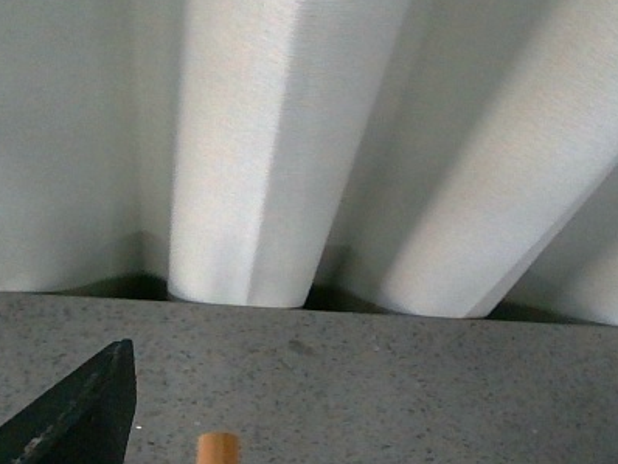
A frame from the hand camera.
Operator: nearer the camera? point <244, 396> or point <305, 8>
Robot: Point <305, 8>
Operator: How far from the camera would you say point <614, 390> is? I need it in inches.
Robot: 16.2 inches
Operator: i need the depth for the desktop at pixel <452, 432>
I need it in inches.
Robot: 14.4 inches
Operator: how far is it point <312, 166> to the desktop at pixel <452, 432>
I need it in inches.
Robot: 7.5 inches
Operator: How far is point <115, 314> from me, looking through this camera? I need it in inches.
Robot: 14.6 inches
